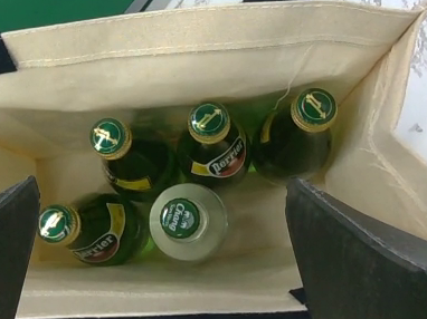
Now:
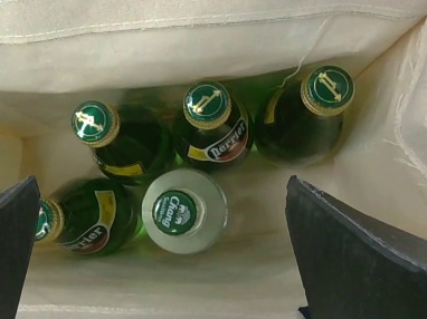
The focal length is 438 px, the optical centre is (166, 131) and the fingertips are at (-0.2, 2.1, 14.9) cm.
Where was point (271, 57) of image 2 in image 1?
[264, 80]
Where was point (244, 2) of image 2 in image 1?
[240, 33]
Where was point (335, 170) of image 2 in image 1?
[327, 185]
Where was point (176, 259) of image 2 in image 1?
[180, 268]
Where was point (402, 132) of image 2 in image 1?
[374, 140]
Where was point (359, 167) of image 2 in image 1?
[345, 179]
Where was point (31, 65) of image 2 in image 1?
[57, 85]
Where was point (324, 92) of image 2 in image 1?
[311, 110]
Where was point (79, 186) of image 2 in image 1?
[92, 199]
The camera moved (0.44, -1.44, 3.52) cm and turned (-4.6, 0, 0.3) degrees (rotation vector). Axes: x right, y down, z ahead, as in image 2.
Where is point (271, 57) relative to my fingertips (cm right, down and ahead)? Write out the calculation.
Match in image 1: (264, 80)
Lens distortion: small
Without the rotation = (264, 80) rotated by (4.6, 0, -0.3) degrees = (265, 43)
Parallax in y = 43 - 57 = -14 px
Pixels from centre = 43 - 131 = -88 px
Depth = (focal length * move down - pixels from centre * move ahead) / parallax = (438 * (-1.44) - (-88) * 3.52) / (-14) = (-630.72 - (-309.76)) / (-14) = -320.96 / (-14) = 22.9 cm
Right of the camera = (x - centre x) * depth / focal length = (271 - 166) * 22.9 / 438 = 5.5 cm
Down from the camera = (y - centre y) * depth / focal length = (57 - 131) * 22.9 / 438 = -3.9 cm
From the fingertips = (right, down, depth) - fingertips = (5.5, -3.9, 22.9) - (-0.2, 2.1, 14.9) = (5.7, -6.0, 8.0) cm
Between the fingers? no
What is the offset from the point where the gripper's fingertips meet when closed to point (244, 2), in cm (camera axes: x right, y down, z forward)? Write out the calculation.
Match in image 1: (240, 33)
Lens distortion: small
Without the rotation = (240, 33) rotated by (4.6, 0, -0.3) degrees = (241, -5)
Parallax in y = -5 - 2 = -7 px, too small to triangulate
Depth: about 20.8 cm
Right of the camera = (x - centre x) * depth / focal length = (244 - 166) * 20.8 / 438 = 3.7 cm
Down from the camera = (y - centre y) * depth / focal length = (2 - 131) * 20.8 / 438 = -6.1 cm
From the fingertips = (right, down, depth) - fingertips = (3.7, -6.1, 20.8) - (-0.2, 2.1, 14.9) = (3.9, -8.2, 5.9) cm
Between the fingers? no
